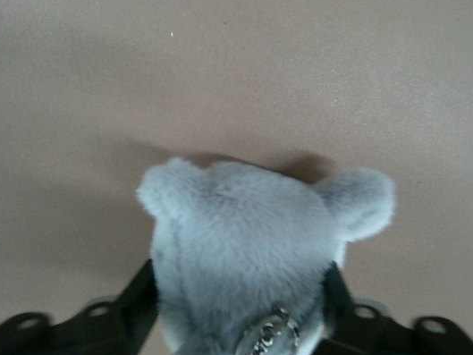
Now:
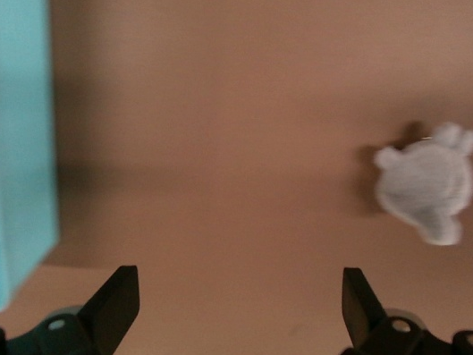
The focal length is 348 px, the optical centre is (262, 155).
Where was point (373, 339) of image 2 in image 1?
on the gripper
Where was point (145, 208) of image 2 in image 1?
out of view
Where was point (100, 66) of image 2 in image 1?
out of view
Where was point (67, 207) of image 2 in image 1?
out of view
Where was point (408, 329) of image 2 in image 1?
on the gripper
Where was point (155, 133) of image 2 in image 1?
out of view
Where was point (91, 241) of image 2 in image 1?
out of view
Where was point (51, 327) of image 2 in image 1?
on the gripper
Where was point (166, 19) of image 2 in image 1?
out of view
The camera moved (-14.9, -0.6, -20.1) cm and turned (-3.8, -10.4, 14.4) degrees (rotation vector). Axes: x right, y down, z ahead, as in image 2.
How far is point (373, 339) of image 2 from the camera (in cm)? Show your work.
In image 1: it moves with the camera, so can't triangulate
Depth ≈ 9.9 cm
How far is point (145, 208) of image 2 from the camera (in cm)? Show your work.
In image 1: out of view, so can't triangulate
Depth ≈ 38.2 cm
